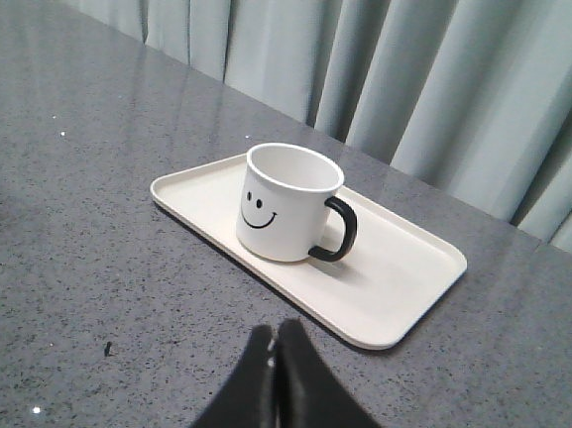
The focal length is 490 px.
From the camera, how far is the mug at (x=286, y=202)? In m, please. Estimated at 0.427 metres.
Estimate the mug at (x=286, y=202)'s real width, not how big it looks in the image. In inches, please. Best guess: 4.1 inches.
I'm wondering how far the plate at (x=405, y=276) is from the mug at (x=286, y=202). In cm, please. Somewhere around 15.9 centimetres.
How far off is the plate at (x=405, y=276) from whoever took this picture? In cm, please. Roughly 49.7 centimetres.
